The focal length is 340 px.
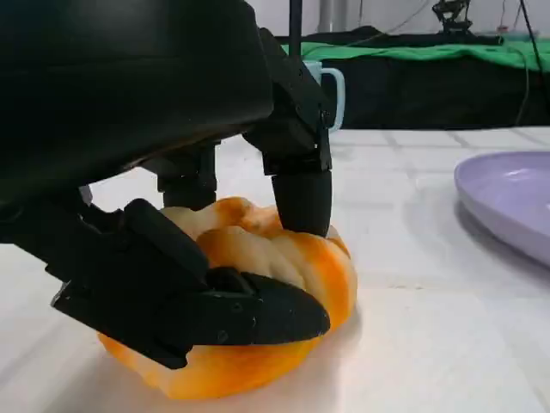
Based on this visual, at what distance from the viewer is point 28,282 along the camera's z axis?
7.47 inches

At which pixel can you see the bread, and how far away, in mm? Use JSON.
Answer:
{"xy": [249, 366], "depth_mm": 110}

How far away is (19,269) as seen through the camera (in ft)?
0.661

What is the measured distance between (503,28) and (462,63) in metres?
1.202

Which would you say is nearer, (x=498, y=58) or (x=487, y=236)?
(x=487, y=236)

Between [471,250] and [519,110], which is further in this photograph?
[519,110]

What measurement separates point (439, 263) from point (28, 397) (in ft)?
0.672

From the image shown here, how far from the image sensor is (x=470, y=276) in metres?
0.186

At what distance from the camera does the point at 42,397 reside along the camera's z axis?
12.6 cm

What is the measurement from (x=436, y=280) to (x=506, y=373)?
0.195 ft

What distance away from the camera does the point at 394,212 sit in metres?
0.260

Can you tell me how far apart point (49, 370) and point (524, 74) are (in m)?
0.795

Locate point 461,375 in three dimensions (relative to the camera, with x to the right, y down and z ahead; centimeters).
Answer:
(7.0, 6.5, 13.0)

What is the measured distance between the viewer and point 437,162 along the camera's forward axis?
362mm

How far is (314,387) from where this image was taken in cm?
12.7

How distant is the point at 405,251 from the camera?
0.210 m

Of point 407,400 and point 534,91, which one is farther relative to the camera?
point 534,91

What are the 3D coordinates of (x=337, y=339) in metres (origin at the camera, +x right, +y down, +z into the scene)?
(0.025, 0.058, 0.148)
